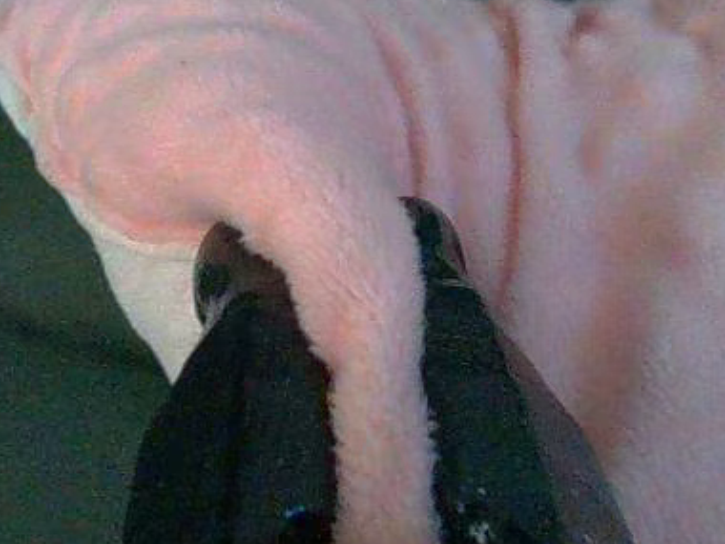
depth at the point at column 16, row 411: 294 mm
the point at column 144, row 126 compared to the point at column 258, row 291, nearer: The point at column 258, row 291
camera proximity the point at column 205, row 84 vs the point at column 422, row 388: The point at column 422, row 388
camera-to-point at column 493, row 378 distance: 65 mm
